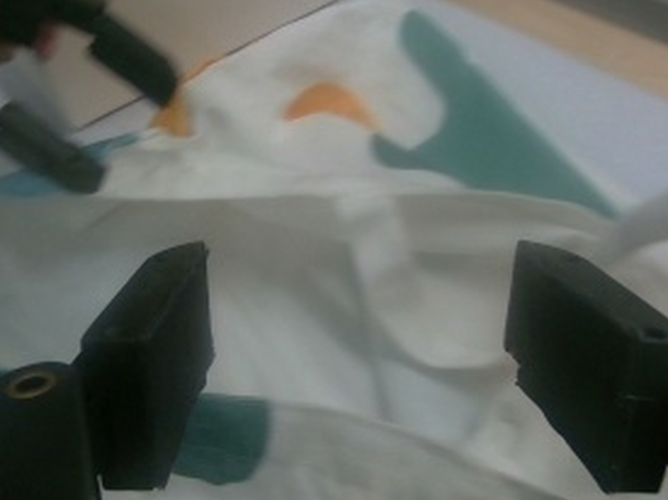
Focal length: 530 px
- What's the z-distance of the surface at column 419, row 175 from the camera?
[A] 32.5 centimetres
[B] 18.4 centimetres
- [A] 32.5 centimetres
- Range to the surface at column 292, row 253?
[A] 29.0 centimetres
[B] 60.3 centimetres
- [A] 29.0 centimetres
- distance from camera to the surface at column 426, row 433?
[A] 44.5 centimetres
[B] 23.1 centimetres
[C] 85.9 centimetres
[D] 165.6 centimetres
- [B] 23.1 centimetres
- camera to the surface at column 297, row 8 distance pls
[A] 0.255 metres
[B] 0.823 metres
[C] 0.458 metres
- [C] 0.458 metres
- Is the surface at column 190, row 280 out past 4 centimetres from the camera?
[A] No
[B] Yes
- [B] Yes
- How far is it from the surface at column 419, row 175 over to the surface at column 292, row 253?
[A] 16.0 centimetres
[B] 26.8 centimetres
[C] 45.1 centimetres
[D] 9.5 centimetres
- [D] 9.5 centimetres
